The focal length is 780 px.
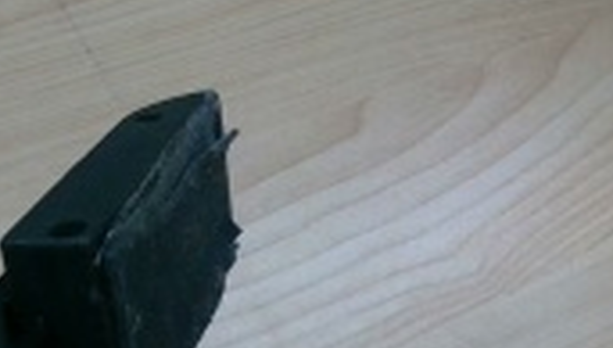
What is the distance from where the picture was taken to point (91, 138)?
0.245 metres

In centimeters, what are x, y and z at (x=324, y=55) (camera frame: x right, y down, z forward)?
(0.7, -4.2, 27.7)

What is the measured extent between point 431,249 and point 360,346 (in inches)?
1.51

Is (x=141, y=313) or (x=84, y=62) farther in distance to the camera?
(x=84, y=62)

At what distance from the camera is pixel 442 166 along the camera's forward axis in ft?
0.800

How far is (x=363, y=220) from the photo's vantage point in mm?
228

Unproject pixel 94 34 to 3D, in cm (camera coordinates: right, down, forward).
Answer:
(-7.0, -4.8, 27.9)

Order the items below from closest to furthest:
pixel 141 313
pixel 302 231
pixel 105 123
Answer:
pixel 141 313 → pixel 302 231 → pixel 105 123

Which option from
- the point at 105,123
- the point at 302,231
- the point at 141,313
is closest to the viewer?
the point at 141,313

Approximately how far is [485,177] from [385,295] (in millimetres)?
56

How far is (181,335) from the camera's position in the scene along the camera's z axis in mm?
92

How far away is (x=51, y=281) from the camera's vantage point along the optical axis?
0.248 ft

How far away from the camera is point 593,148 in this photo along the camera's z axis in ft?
0.826

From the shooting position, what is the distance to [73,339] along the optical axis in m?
0.078

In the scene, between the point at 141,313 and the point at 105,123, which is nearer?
the point at 141,313

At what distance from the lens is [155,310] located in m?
0.085

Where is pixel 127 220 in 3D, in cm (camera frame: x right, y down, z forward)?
(-1.7, 0.4, 7.9)

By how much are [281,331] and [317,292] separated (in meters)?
0.015

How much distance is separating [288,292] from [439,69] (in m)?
0.108

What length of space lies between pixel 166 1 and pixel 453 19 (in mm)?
107

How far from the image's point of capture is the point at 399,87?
0.880 feet

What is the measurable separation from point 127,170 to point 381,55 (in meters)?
0.202
